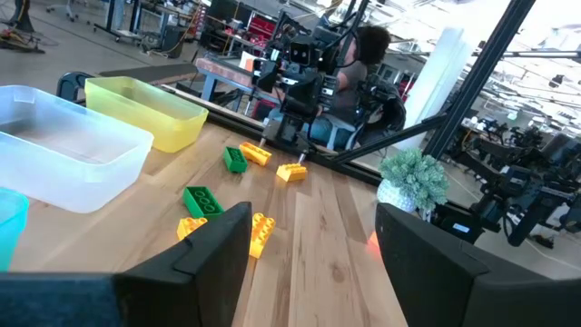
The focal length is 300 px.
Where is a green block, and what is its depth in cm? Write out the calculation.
Position in the image: (202, 204)
Opposite edges: (188, 211), (211, 195)
Apparent size = √((211 - 188)² + (211 - 195)²) = 28 px
True size ≈ 3.7 cm
Depth = focal length × true size / apparent size = 300 × 3.7 / 28 = 39.6 cm
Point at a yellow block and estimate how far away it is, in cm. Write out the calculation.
Position in the image: (291, 172)
Opposite edges: (277, 172), (306, 172)
Apparent size = 306 - 277 = 29 px
True size ≈ 6.3 cm
Depth = focal length × true size / apparent size = 300 × 6.3 / 29 = 65.2 cm
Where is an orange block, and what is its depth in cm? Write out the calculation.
Position in the image: (252, 153)
Opposite edges: (240, 147), (268, 160)
Apparent size = √((268 - 240)² + (160 - 147)²) = 31 px
True size ≈ 6.6 cm
Depth = focal length × true size / apparent size = 300 × 6.6 / 31 = 63.9 cm
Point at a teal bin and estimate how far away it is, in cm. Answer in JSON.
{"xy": [14, 213], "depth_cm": 21.7}
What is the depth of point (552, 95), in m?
3.468
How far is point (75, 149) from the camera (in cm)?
40.8
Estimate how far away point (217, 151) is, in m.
0.601
